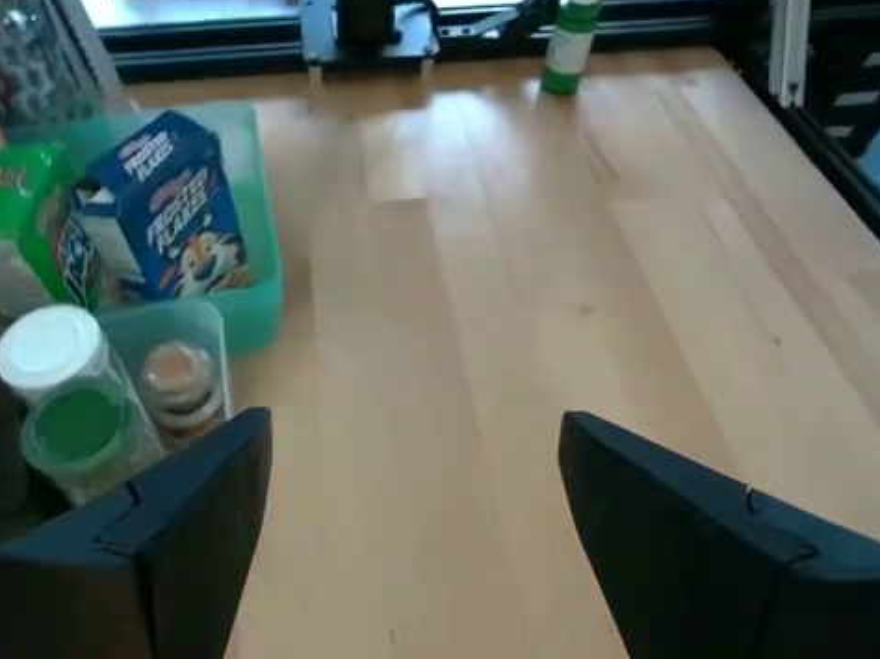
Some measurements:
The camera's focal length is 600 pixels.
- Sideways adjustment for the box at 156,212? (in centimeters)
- 11.7 cm left
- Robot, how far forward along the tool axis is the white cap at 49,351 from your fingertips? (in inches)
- approximately 5.6 in
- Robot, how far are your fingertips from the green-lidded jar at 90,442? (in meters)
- approximately 0.172 m
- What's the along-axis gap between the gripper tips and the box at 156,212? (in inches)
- approximately 8.7 in
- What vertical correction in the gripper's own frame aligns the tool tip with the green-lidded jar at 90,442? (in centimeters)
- 6.6 cm down
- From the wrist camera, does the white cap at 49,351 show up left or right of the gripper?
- left
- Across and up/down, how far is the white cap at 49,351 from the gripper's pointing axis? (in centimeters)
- 14.4 cm left / 4.1 cm down
